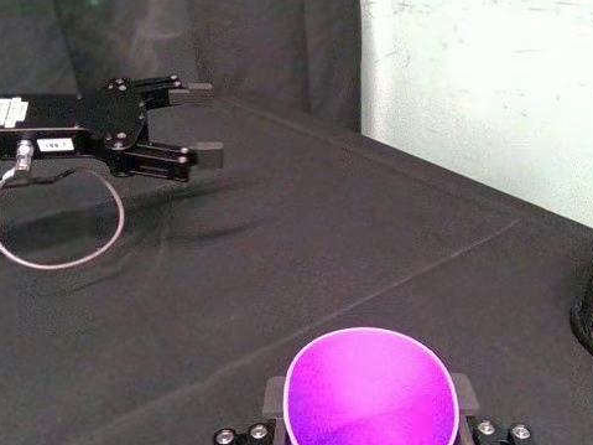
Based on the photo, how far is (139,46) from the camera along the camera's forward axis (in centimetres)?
78.2

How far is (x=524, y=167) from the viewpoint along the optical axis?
75.2 centimetres

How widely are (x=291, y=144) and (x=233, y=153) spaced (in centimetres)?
7.5

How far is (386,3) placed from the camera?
92.8 centimetres

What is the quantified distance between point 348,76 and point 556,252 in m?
0.657

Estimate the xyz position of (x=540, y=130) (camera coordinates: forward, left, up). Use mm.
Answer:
(710, -366, 138)

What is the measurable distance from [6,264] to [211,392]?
0.766 feet

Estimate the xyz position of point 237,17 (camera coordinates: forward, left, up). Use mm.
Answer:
(818, 97, 336)

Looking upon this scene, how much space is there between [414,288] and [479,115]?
1.833 feet

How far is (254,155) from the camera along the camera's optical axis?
599mm

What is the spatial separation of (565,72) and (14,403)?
0.716 meters

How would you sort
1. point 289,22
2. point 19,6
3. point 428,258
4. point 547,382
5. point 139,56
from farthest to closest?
point 289,22 → point 139,56 → point 19,6 → point 428,258 → point 547,382

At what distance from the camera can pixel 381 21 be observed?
0.957 meters

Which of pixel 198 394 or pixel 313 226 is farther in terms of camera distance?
pixel 313 226

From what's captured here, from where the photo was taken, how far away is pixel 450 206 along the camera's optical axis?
45.2 centimetres

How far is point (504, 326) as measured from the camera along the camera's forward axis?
0.302 metres

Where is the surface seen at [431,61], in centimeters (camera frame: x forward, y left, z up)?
(86.7, -24.3, 28.9)

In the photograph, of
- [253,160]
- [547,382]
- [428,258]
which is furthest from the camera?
[253,160]

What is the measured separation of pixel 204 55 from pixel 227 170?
13.97 inches

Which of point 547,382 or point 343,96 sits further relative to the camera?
point 343,96

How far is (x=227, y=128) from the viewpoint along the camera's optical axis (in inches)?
27.53

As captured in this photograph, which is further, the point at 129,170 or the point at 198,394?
the point at 129,170

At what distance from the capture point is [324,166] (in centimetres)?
55.7
